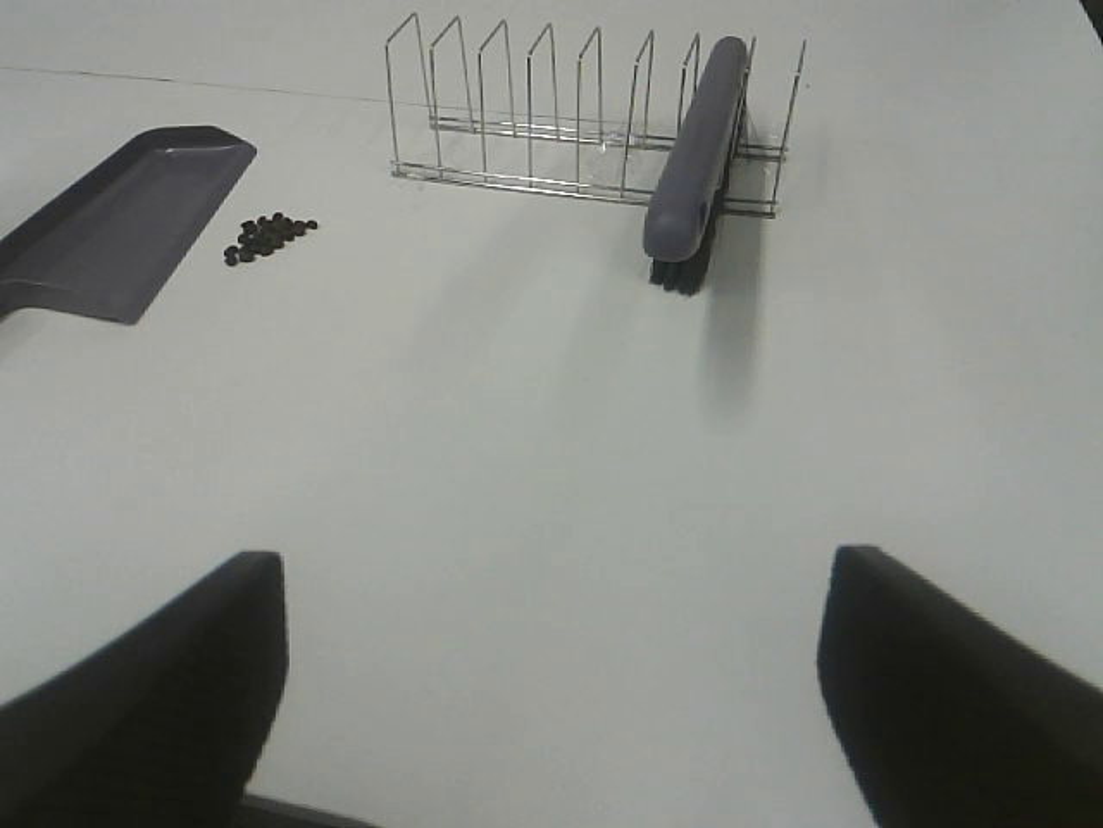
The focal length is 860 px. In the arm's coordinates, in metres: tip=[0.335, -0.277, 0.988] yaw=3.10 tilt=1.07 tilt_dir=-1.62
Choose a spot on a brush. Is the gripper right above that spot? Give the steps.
Brush: at (698, 164)
Where the gripper would land: below the image
Error right in the image ≈ 0.090 m
Error up in the image ≈ 0.347 m
Image right, in the arm's axes = (cos(yaw), sin(yaw)) = (cos(3.10), sin(3.10)) = (-0.999, 0.042)
Image up, in the arm's axes = (-sin(yaw), cos(yaw)) = (-0.042, -0.999)
Move = error right · image right + error up · image up = 0.090 · (-0.999, 0.042) + 0.347 · (-0.042, -0.999) = (-0.104, -0.343) m
Target = tip + move = (0.335, -0.277) + (-0.104, -0.343) = (0.231, -0.620) m
Distance to move = √((-0.104)² + (-0.343)²) = 0.358 m
Lined up (within 0.02 m)? 0.358 ≥ 0.02, so no
